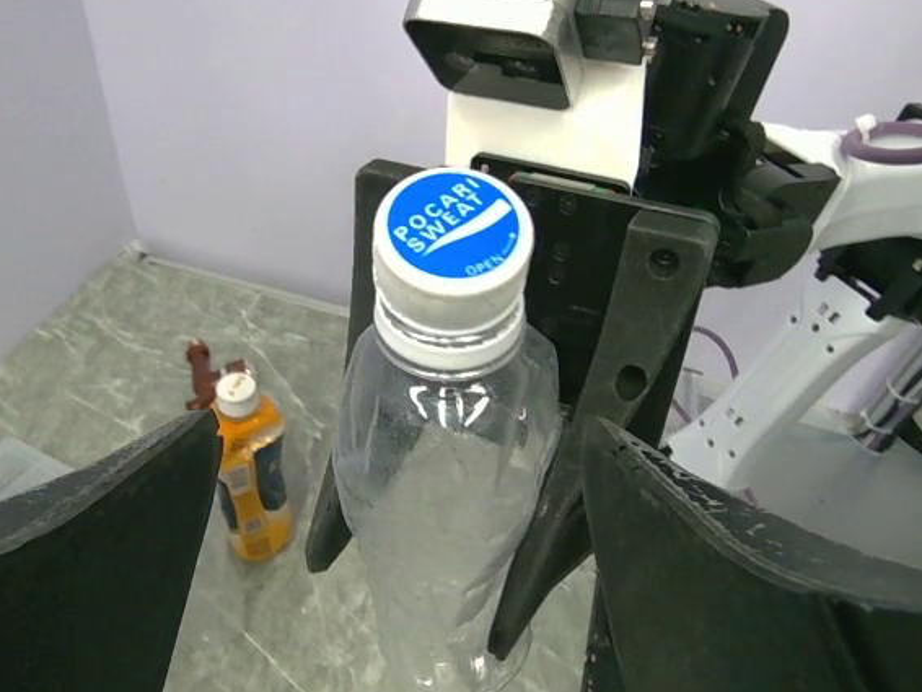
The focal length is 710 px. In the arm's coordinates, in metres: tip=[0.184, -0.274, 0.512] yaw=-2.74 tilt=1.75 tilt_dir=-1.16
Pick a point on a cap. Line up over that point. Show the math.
Cap: at (452, 228)
Spot straight below the gripper: (399, 430)
Error right in the picture ≈ 0.007 m
Error up in the picture ≈ 0.010 m
Picture right, in the arm's axes = (cos(yaw), sin(yaw)) = (cos(-2.74), sin(-2.74)) = (-0.920, -0.391)
Picture up, in the arm's axes = (-sin(yaw), cos(yaw)) = (0.391, -0.920)
Move = error right × picture right + error up × picture up = 0.007 × (-0.920, -0.391) + 0.010 × (0.391, -0.920) = (-0.003, -0.012) m
New position = tip + move = (0.184, -0.274) + (-0.003, -0.012) = (0.181, -0.286) m
Distance to move = √((-0.003)² + (-0.012)²) = 0.012 m
Lined up already (within 0.02 m)? 0.012 < 0.02, so yes
